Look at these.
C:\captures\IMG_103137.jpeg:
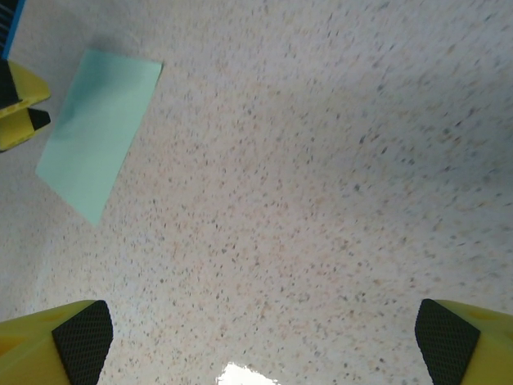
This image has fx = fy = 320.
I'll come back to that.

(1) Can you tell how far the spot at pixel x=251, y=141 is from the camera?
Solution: Approximately 10.1 in.
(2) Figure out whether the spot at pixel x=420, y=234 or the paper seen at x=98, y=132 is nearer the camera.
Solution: The spot at pixel x=420, y=234.
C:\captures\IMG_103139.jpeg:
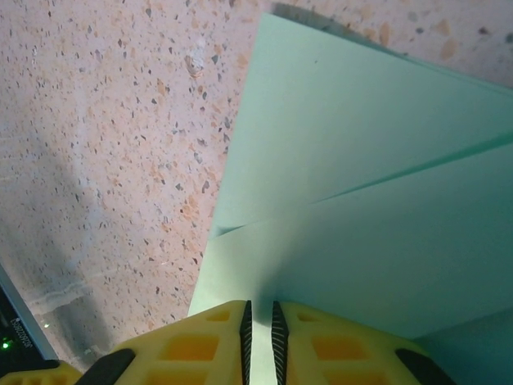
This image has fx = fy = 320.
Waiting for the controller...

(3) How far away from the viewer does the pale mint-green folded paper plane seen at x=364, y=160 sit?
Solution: Approximately 2.6 in.
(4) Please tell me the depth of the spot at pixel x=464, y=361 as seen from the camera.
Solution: Approximately 2.5 in.
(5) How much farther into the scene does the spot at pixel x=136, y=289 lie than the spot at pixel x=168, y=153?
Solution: Approximately 1.6 in.
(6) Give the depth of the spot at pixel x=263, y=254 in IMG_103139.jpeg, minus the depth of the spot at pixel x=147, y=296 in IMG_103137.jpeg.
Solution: -7.6 in.
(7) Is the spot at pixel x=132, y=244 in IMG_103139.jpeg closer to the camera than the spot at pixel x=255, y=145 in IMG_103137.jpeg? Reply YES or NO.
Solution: YES.
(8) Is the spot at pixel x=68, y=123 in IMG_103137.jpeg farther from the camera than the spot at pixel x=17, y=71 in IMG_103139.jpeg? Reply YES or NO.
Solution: YES.
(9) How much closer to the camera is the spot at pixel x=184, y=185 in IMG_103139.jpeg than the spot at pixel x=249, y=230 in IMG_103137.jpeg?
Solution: 5.2 in.
